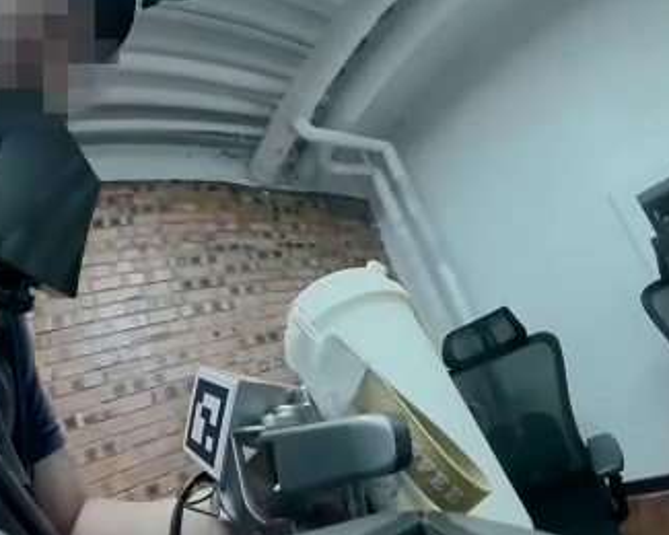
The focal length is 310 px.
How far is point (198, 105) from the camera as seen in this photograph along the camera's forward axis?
1.420 metres

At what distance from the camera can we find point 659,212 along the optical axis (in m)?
0.916

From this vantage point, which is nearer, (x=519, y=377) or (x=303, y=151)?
(x=519, y=377)

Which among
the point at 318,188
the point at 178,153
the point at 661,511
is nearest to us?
the point at 661,511

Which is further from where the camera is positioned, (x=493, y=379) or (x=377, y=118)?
(x=377, y=118)

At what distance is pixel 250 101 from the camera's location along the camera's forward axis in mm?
1525

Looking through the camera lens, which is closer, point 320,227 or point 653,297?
point 653,297

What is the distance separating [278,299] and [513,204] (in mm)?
1192

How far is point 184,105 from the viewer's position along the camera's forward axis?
1.388m

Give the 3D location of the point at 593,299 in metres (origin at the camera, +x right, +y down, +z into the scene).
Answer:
(1.069, 0.077, 1.008)

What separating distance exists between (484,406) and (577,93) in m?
1.429

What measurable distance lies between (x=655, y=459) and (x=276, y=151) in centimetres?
236.1

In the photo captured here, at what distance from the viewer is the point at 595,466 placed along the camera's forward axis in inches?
17.08

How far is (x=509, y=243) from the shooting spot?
4.438ft

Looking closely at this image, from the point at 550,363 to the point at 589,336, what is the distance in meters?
0.432

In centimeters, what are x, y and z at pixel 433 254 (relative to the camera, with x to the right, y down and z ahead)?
(46.2, -7.6, 145.0)

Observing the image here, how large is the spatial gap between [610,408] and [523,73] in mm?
1671

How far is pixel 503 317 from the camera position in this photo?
3.177ft

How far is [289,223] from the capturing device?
69.78 inches

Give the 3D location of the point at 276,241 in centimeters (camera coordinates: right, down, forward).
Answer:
(-29.2, -13.3, 166.3)

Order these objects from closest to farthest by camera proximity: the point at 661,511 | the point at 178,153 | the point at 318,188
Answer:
the point at 661,511, the point at 178,153, the point at 318,188

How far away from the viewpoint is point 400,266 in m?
1.939

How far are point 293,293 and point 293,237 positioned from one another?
0.338 m
